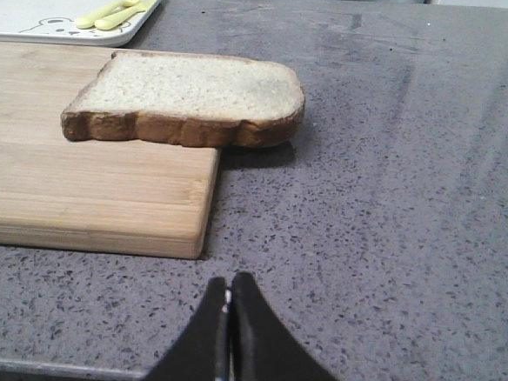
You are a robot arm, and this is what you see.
* **the wooden cutting board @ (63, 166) lateral displacement from the fingertips (cm; use signs: + is left):** 8.9
* **gripper move toward the bread (cm; positive means left and up and forward):** (2.5, 3.0, 16.2)
* **jaw tips to the wooden cutting board forward along the tool axis (cm):** 11.7
